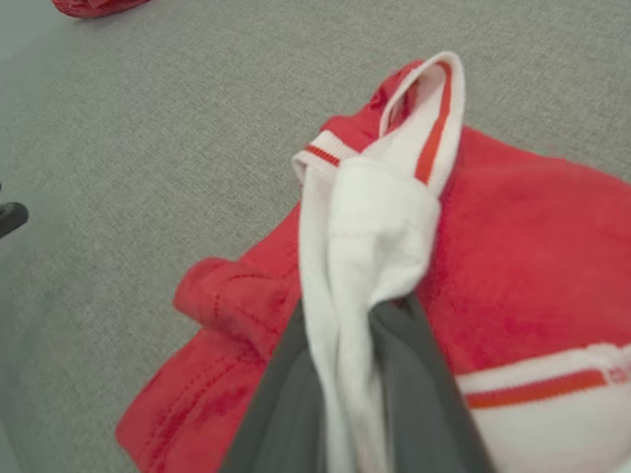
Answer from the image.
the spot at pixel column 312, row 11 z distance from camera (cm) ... 26
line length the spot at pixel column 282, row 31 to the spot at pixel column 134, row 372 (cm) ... 20
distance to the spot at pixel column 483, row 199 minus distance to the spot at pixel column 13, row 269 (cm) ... -11
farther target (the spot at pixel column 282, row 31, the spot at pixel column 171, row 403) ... spot at pixel column 282, row 31
